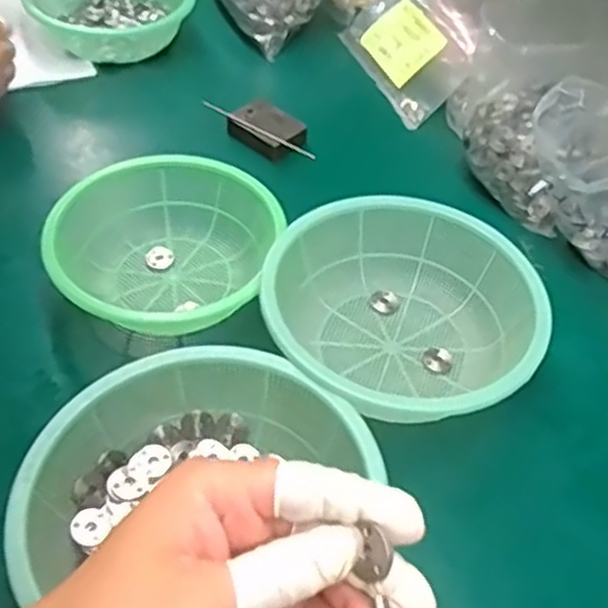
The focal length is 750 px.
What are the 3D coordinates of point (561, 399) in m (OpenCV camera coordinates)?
(0.181, 0.067, 0.517)

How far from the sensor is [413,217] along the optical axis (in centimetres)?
55.8

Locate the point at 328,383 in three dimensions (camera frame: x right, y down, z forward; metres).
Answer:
(0.015, 0.048, 0.450)

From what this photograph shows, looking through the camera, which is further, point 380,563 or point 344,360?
point 344,360

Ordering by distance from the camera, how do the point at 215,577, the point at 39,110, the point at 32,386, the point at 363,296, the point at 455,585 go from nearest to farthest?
the point at 215,577, the point at 455,585, the point at 32,386, the point at 363,296, the point at 39,110

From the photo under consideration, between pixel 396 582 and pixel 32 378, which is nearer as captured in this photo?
pixel 396 582

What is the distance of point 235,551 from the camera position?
0.273m

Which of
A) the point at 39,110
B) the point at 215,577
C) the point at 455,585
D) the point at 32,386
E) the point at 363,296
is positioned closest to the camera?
the point at 215,577

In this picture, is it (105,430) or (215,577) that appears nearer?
(215,577)

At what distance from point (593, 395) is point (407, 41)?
41.4 centimetres

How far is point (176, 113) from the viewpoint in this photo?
81.0cm

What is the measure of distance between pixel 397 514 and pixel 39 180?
57.8 cm

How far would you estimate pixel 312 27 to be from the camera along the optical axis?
0.822 m

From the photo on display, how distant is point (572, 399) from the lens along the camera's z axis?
20.43 inches

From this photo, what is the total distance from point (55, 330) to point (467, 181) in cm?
37.6

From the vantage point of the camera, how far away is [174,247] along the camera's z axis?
0.601 meters

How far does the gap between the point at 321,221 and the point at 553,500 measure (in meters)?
0.246

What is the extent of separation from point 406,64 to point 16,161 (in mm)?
387

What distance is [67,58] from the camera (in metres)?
0.769

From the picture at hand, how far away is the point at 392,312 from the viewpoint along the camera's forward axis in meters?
0.560

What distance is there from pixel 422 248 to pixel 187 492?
341 millimetres

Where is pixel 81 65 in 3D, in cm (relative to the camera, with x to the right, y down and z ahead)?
(-22.6, -24.4, 77.0)

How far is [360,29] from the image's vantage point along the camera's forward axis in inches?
31.92
